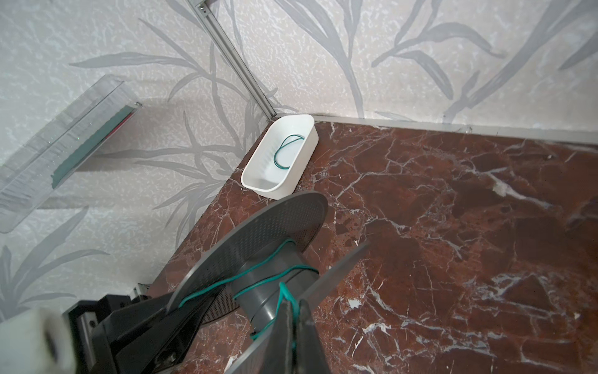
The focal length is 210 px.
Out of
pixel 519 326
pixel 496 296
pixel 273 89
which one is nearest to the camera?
pixel 519 326

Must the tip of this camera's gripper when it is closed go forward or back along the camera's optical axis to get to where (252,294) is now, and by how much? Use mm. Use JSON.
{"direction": "forward", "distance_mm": 90}

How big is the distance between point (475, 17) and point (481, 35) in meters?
0.028

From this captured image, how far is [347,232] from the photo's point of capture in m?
0.427

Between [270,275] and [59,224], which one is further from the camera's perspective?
[59,224]

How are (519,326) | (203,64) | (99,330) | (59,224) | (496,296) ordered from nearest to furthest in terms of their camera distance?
(99,330), (519,326), (496,296), (59,224), (203,64)

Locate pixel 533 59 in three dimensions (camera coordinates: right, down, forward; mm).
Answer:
(358, -179, 311)

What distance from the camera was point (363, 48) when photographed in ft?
1.455

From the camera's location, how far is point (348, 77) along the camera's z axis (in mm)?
525

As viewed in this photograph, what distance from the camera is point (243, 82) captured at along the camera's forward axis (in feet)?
2.483

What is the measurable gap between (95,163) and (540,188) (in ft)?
2.992

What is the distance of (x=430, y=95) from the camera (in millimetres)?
441

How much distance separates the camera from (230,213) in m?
0.637

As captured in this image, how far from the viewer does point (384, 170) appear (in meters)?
0.458

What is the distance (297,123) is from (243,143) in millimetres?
283

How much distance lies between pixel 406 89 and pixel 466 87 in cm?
10.4

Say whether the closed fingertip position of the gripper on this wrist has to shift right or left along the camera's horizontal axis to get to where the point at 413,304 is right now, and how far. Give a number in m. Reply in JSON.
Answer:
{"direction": "right", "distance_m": 0.186}

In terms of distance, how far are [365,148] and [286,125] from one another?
258mm

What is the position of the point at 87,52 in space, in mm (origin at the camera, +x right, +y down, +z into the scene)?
(-471, -296, 487)

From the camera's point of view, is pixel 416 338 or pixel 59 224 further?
pixel 59 224

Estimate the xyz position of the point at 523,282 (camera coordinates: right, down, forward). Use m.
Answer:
(0.303, 0.115, 0.274)

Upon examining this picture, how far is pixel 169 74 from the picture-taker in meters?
0.606

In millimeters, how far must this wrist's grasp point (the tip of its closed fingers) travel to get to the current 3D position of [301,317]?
17

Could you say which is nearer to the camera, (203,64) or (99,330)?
(99,330)

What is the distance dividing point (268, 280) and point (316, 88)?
0.562 m

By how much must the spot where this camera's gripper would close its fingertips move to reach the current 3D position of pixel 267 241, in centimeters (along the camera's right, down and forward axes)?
(-2.1, -0.5, 10.0)

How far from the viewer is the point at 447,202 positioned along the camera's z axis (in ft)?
1.201
